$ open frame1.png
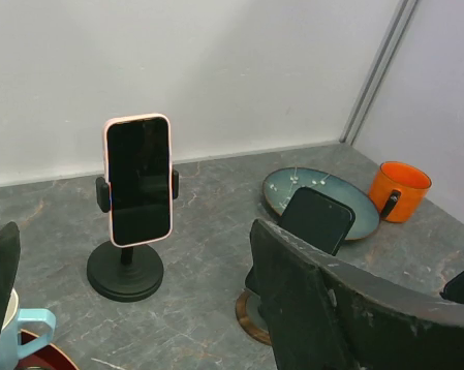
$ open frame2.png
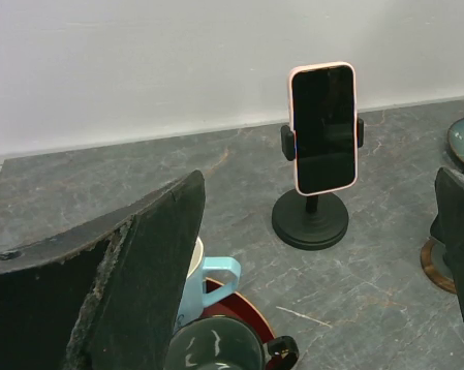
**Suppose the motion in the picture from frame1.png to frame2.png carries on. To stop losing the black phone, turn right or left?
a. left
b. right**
b

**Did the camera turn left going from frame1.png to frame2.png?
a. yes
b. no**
a

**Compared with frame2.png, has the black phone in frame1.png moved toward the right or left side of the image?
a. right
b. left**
b

